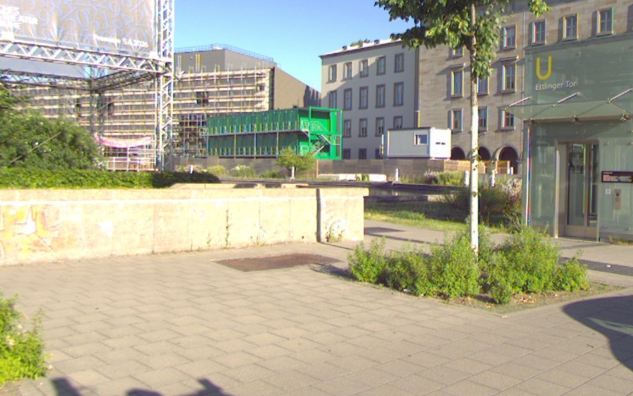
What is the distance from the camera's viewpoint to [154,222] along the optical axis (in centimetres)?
963

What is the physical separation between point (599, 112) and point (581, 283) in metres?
6.83

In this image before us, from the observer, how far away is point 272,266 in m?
8.68

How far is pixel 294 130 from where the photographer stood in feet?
252

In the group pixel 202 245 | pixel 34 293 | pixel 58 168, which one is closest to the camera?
pixel 34 293

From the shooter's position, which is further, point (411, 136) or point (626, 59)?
point (411, 136)

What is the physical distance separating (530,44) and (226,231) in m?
8.66

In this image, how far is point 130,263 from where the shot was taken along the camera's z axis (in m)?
8.63

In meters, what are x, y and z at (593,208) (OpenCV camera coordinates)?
(6.93, 0.25, 15.76)

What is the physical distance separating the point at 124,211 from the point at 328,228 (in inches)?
147

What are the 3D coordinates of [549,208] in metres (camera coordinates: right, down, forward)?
(5.36, 0.23, 14.54)

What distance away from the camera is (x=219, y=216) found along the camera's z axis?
33.8ft

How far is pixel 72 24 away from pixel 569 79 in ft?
37.4

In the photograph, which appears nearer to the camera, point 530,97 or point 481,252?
point 481,252

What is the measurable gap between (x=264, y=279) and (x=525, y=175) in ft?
29.9

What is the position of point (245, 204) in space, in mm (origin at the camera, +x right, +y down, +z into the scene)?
(-1129, 99, 10583)

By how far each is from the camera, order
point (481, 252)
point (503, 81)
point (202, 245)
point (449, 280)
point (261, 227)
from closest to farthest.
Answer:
point (449, 280) < point (481, 252) < point (202, 245) < point (261, 227) < point (503, 81)

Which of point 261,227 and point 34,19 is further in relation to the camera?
point 34,19

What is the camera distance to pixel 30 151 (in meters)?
15.3

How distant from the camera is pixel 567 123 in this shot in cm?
1413

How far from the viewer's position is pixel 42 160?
15102 mm

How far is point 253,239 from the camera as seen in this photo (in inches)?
421

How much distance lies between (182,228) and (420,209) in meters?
9.90
